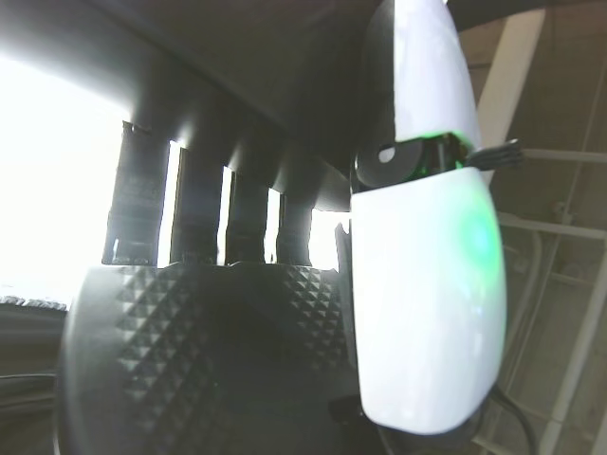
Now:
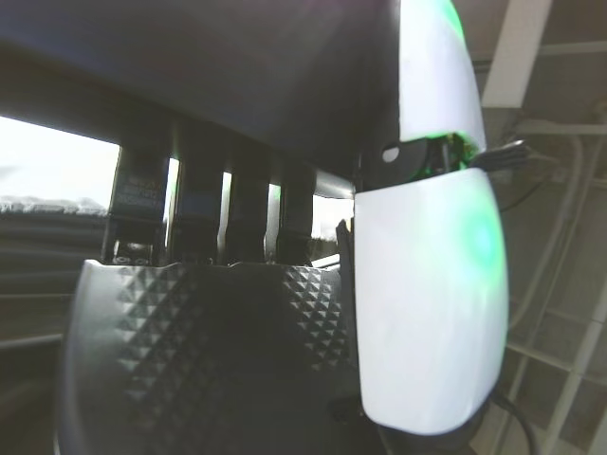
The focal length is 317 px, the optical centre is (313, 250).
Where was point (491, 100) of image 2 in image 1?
hidden
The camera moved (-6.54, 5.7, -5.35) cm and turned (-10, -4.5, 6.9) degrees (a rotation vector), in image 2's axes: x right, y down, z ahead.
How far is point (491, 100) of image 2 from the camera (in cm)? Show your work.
Match in image 1: hidden, so can't triangulate
Estimated depth: about 151.4 cm
